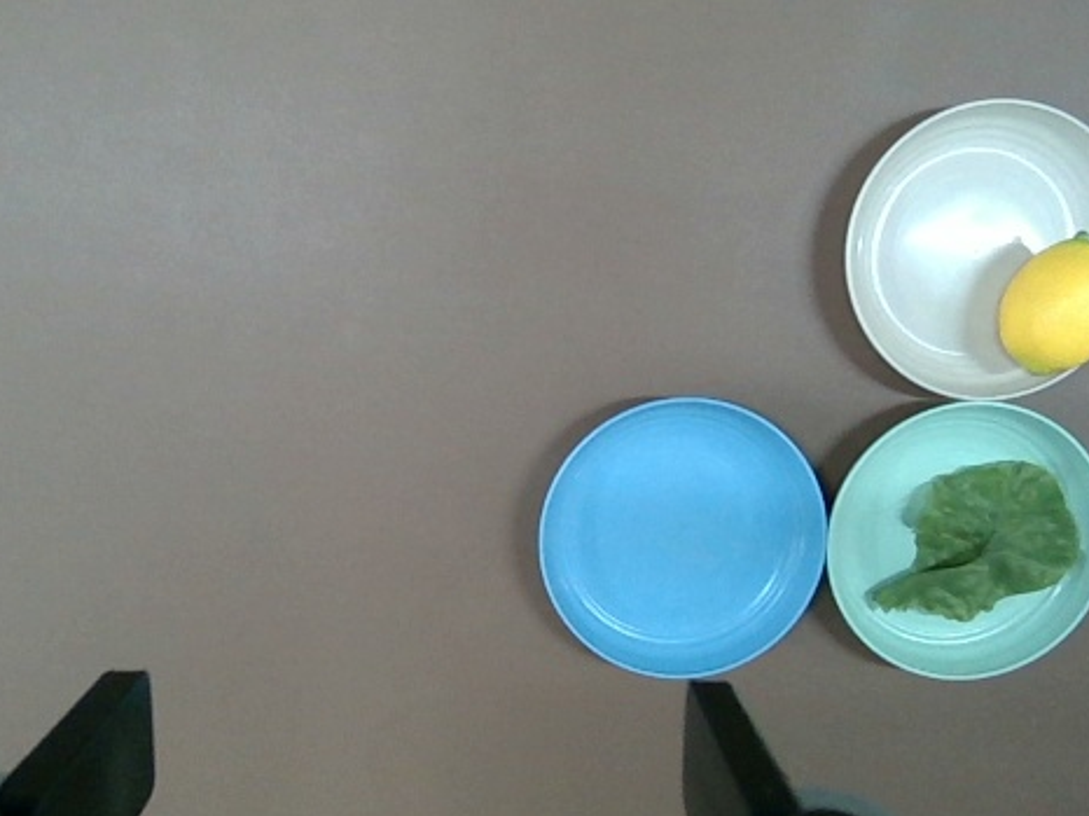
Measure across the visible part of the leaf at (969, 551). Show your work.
True span ~ 9.6 cm
Endpoints: (940, 478), (992, 606)
Apparent span = sqrt((992 - 940)**2 + (606 - 478)**2) = 138 px
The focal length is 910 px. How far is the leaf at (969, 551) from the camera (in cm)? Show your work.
Depth = focal length * true span / apparent span = 910 * 9.6 / 138 = 63.3 cm
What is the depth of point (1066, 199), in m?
0.61
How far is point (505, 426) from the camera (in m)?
0.63
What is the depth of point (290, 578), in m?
0.64
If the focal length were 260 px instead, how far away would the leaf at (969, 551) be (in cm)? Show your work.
Depth = focal length * true span / apparent span = 260 * 9.6 / 138 = 18.1 cm
